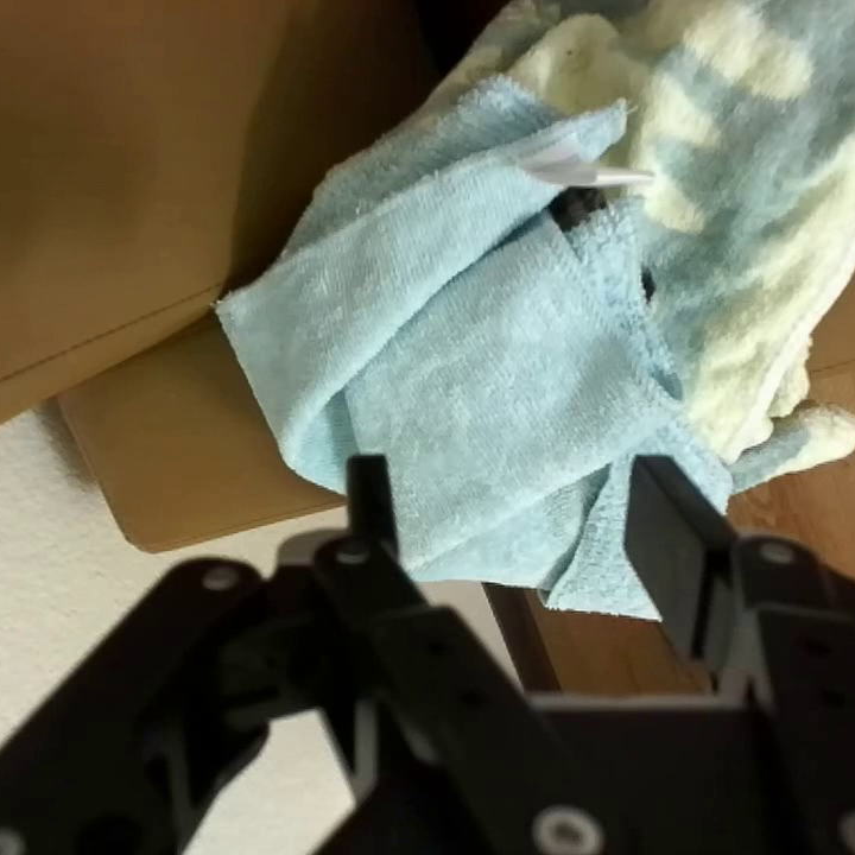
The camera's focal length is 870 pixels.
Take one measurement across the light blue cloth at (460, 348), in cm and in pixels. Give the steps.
Physical size ≈ 18.1 cm
Edges: (397, 131), (529, 586)
Size in pixels = √((529 − 397)² + (586 − 131)²) = 474 px
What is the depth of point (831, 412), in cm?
35.7
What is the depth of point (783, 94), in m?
0.266
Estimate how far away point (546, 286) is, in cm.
26.9
